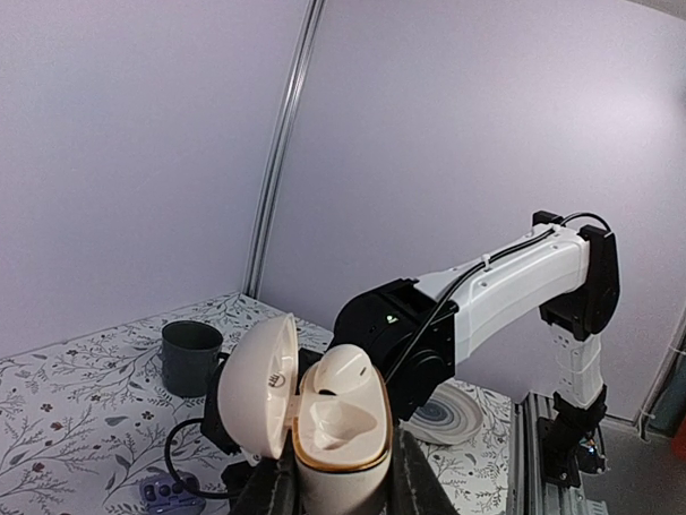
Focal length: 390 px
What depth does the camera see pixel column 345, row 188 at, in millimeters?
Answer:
876 mm
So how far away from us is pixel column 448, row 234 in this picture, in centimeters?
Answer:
79.4 cm
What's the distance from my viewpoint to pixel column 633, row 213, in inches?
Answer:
24.7 in
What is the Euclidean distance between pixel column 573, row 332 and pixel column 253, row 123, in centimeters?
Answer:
75.0 cm
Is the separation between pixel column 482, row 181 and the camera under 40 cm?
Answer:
no
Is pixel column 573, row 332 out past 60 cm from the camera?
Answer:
no
